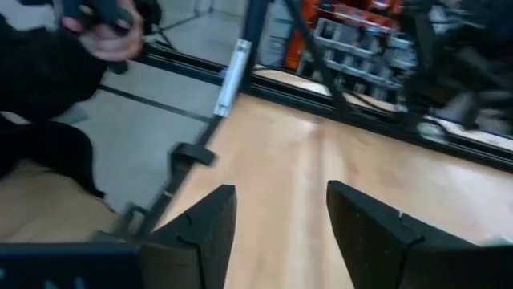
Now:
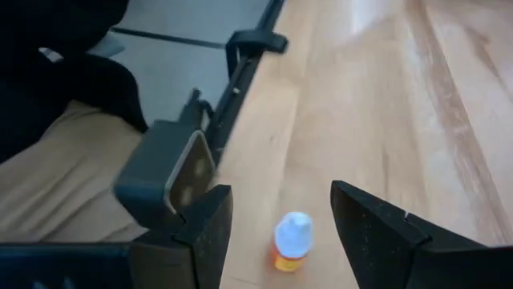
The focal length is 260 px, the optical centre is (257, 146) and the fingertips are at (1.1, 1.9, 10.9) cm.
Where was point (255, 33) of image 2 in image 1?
[192, 147]
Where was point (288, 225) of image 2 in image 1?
out of view
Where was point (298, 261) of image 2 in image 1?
out of view
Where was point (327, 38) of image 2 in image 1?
[248, 156]
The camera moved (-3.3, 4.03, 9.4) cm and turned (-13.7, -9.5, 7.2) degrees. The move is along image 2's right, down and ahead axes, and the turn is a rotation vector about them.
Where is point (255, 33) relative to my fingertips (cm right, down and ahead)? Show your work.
Match in image 1: (192, 147)
Lens distortion: small
Corrected for the turn = (192, 147) rotated by (13.7, 9.5, -7.2) degrees = (232, 90)
Parallax in y = 90 − 33 = 57 px
Pixels from centre = 90 − 146 = -56 px
Depth = (focal length × move down − pixels from centre × move ahead) / parallax = (260 × 4.03 − (-56) × 9.4) / 57 = (1047.8 − (-526.4)) / 57 = 1574.2 / 57 = 27.6 cm
Right of the camera = (x − centre x) × depth / focal length = (255 − 257) × 27.6 / 260 = -0.2 cm
Down from the camera = (y − centre y) × depth / focal length = (33 − 146) × 27.6 / 260 = -12.0 cm
Offset = (right, down, depth) − fingertips = (-0.2, -12.0, 27.6) − (1.1, 1.9, 10.9) = (-1.3, -13.9, 16.7) cm
Between the fingers? no
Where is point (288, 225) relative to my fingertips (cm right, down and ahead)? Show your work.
Match in image 1: out of view, so can't triangulate
Depth ≈ 11.0 cm
Right of the camera = (x − centre x) × depth / focal length = (288 − 257) × 11.0 / 260 = 1.3 cm
Down from the camera = (y − centre y) × depth / focal length = (225 − 146) × 11.0 / 260 = 3.3 cm
Offset = (right, down, depth) − fingertips = (1.3, 3.3, 11.0) − (1.1, 1.9, 10.9) = (0.2, 1.4, 0.1) cm
Between the fingers? maybe
